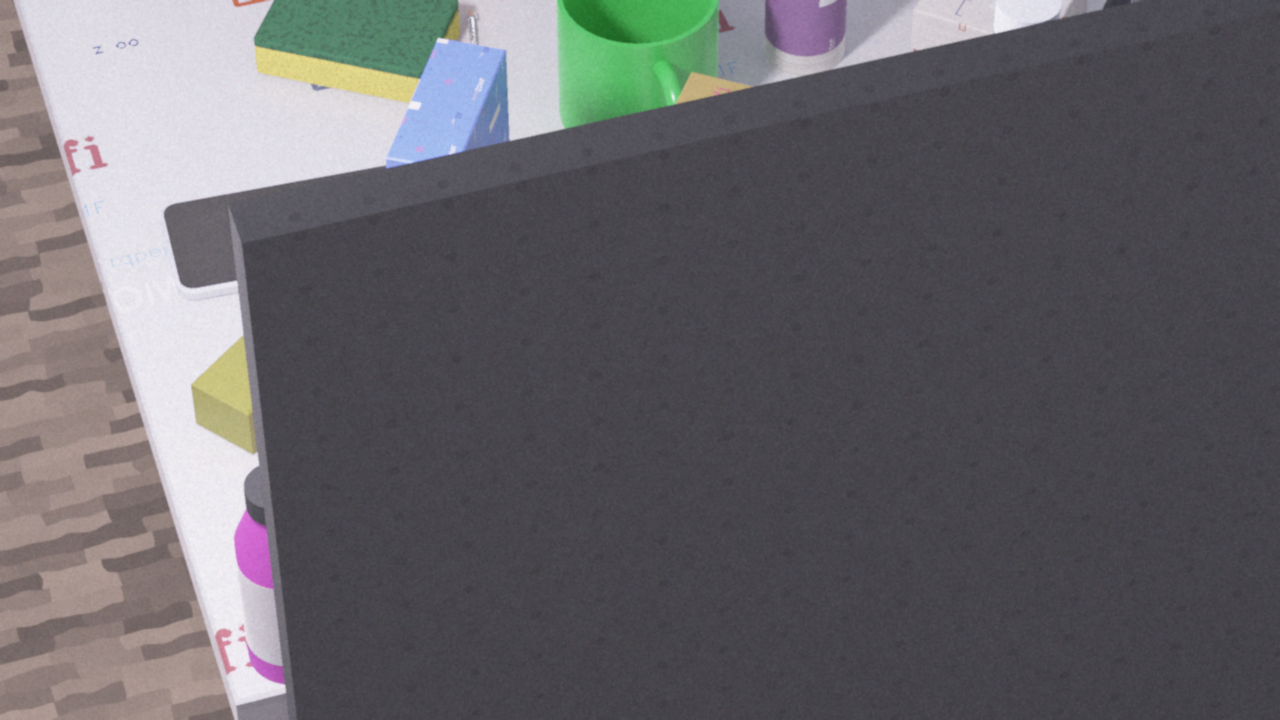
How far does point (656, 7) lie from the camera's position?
2.082 metres

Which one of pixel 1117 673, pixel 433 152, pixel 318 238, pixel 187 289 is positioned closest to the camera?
pixel 318 238

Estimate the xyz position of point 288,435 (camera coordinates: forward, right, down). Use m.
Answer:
(1.293, -0.124, 0.027)

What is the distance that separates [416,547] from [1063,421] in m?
0.261

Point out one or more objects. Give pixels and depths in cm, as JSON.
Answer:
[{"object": "bolt", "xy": [471, 23], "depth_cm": 212.5}, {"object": "mug", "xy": [627, 68], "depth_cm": 200.2}]

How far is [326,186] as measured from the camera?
4.060 feet

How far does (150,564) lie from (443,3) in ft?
2.785

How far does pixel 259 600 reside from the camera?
175.8 centimetres

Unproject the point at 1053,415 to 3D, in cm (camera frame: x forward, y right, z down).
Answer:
(142.2, 16.0, 2.2)

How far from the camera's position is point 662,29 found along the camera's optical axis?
2.093m

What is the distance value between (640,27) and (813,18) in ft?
0.332

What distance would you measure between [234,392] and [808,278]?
2.075ft

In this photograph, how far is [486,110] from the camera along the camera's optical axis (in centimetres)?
184.4

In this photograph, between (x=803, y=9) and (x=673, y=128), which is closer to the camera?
(x=673, y=128)

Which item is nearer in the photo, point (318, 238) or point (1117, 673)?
point (318, 238)

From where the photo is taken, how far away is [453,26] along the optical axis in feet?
6.910

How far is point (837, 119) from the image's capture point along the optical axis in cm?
126.6

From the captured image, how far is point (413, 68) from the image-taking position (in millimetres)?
2066
